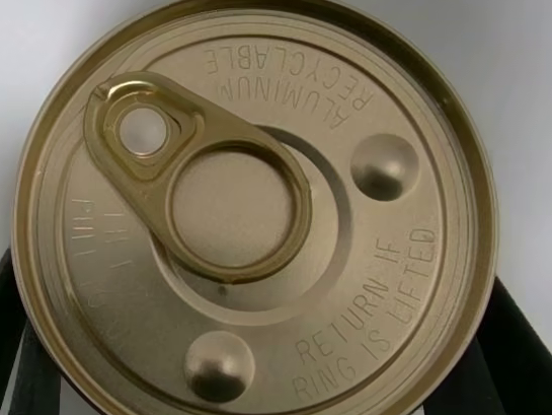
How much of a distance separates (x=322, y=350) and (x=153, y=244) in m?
0.028

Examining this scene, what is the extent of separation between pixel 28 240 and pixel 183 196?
0.077ft

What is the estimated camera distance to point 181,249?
0.091m

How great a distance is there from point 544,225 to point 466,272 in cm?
7.3

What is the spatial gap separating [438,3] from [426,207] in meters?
0.081

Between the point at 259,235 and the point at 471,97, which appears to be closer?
the point at 259,235

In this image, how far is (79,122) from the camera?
97 mm

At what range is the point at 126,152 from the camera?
0.310ft

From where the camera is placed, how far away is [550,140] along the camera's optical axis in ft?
0.540

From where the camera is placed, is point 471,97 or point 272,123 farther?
point 471,97

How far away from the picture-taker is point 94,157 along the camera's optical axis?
0.308ft

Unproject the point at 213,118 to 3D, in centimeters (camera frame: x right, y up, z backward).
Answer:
(-1.0, 1.3, -9.7)

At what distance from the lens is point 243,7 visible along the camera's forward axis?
10.6 centimetres

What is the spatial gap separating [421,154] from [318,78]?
1.9cm

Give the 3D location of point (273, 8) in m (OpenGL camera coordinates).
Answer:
(-0.001, 0.031, -0.106)

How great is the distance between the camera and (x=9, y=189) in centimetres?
14.4

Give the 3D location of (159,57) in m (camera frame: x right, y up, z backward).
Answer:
(-0.018, 0.023, -0.101)

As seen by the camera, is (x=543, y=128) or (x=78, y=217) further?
(x=543, y=128)

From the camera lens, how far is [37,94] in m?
0.147

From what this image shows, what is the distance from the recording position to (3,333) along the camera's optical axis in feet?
0.318
